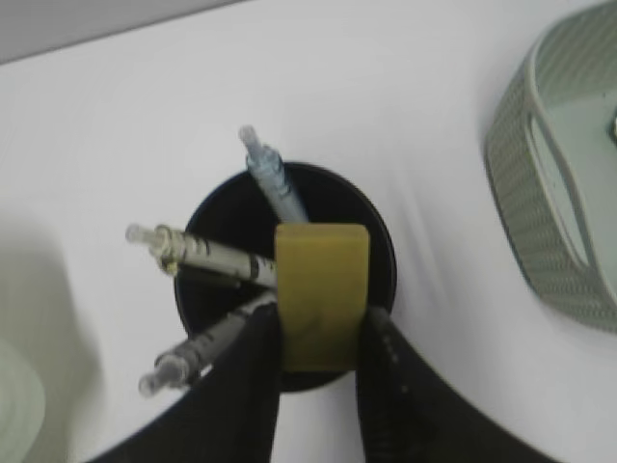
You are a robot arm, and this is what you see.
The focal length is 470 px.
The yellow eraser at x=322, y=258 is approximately 21 millimeters in width.
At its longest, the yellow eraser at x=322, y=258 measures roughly 36 millimeters.
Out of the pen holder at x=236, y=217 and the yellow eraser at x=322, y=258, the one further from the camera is the pen holder.
